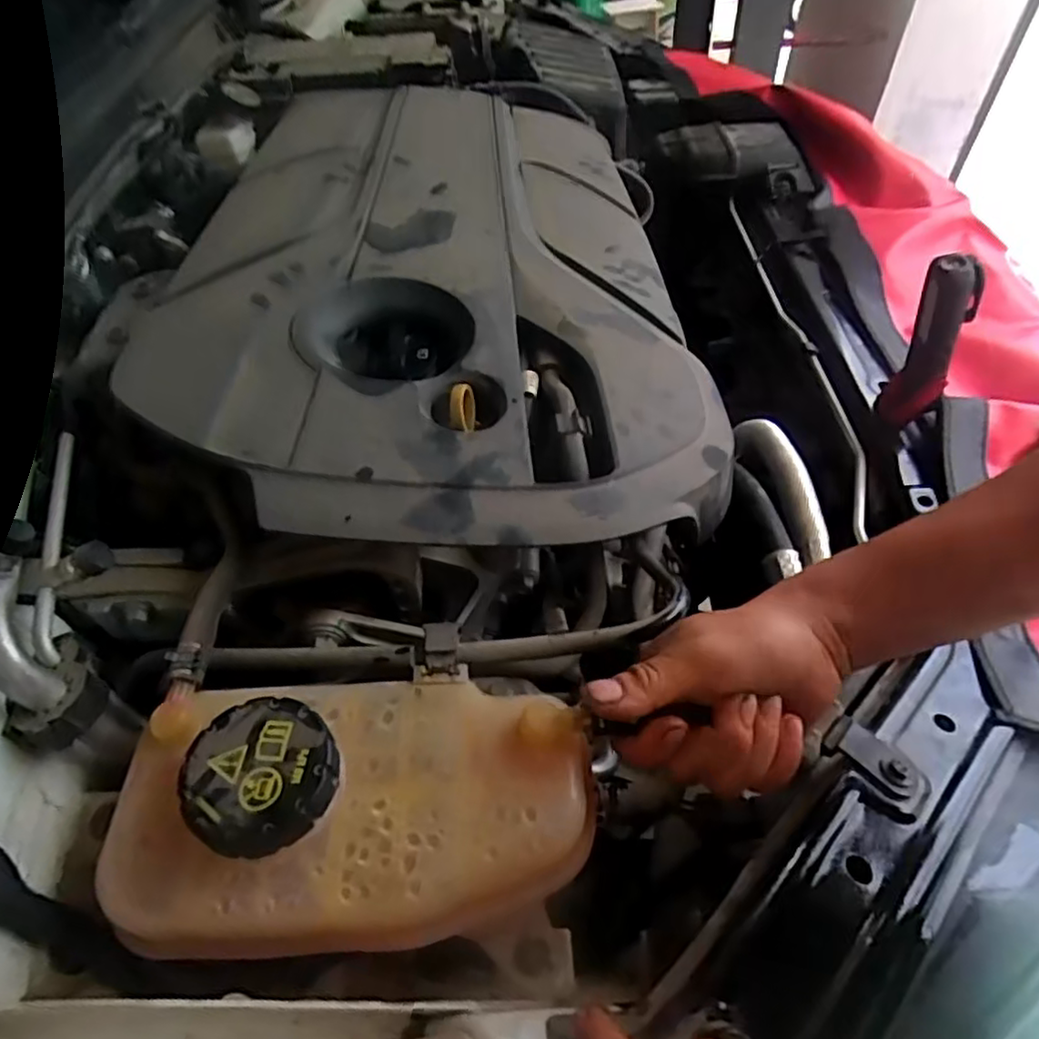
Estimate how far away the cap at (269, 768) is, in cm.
30.7
